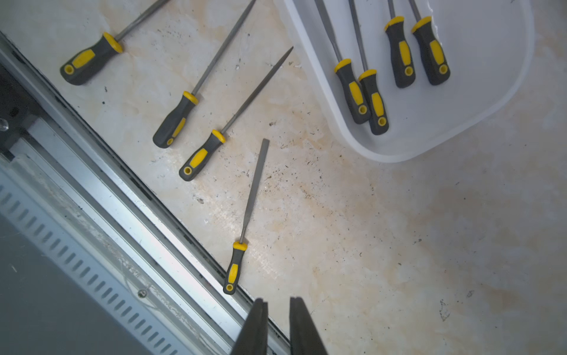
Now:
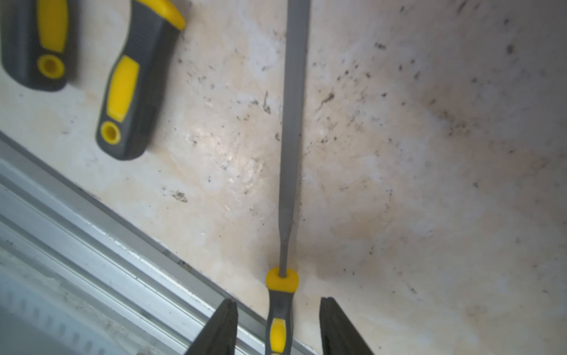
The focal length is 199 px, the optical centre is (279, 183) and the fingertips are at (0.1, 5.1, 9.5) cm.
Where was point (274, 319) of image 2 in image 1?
[233, 264]
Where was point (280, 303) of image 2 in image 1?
[237, 255]
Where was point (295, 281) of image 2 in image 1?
[246, 247]
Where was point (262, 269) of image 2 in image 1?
[231, 241]
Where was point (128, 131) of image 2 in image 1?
[194, 171]
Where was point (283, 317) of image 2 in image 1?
[237, 263]
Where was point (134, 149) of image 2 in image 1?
[193, 178]
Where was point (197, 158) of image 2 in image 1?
[214, 186]
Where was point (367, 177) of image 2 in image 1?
[279, 207]
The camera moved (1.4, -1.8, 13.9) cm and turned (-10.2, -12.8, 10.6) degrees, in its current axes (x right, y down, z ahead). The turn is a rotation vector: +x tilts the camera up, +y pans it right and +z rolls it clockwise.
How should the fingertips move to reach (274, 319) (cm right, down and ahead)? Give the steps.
In image 1: (233, 264)
Lens distortion: small
Corrected for the turn = (233, 264) rotated by (10.2, 12.8, -10.6) degrees = (291, 227)
Shift in y = 227 - 319 = -92 px
Pixels from centre = 227 - 183 = 44 px
Depth = (focal length · move down - pixels from centre · move ahead) / shift = (199 · (-1.8) - 44 · 13.9) / (-92) = (-358.2 - 611.6) / (-92) = -969.8 / (-92) = 10.5 cm
Right of the camera ≈ -0.3 cm
Down from the camera ≈ 6.7 cm
Offset = (right, down, depth) - fingertips = (-0.3, 6.7, 10.5) - (0.1, 5.1, 9.5) = (-0.4, 1.6, 1.0) cm
Would the fingertips close on that exact spot? no
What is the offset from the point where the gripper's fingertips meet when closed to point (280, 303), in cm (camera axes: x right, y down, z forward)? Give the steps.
In image 1: (237, 255)
Lens distortion: small
Corrected for the turn = (237, 255) rotated by (10.2, 12.8, -10.6) degrees = (293, 218)
Shift in y = 218 - 303 = -85 px
Pixels from centre = 218 - 183 = 35 px
Depth = (focal length · move down - pixels from centre · move ahead) / shift = (199 · (-1.8) - 35 · 13.9) / (-85) = (-358.2 - 486.5) / (-85) = -844.7 / (-85) = 9.9 cm
Right of the camera ≈ 0.0 cm
Down from the camera ≈ 5.5 cm
Offset = (right, down, depth) - fingertips = (0.0, 5.5, 9.9) - (0.1, 5.1, 9.5) = (-0.1, 0.4, 0.4) cm
Would the fingertips close on that exact spot? yes
